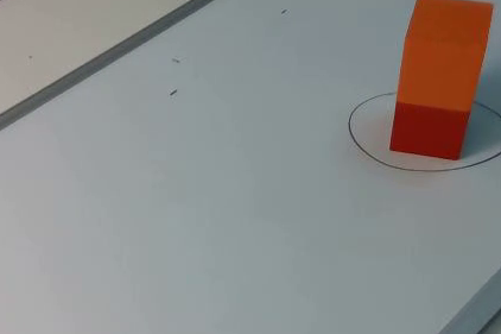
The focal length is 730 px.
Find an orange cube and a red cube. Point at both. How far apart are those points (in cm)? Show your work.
Orange cube: at (446, 51), depth ≈ 45.3 cm
Red cube: at (430, 130), depth ≈ 50.7 cm
Gap in the image plane ≈ 3.9 cm
Depth gap = 50.7 − 45.3 = 5.4 cm
Total distance = √(gap in the image plane² + depth gap²) = √(3.9² + 5.4²) = 6.7 cm
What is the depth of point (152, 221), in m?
0.51
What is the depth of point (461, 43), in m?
0.45
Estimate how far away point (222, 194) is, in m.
0.52
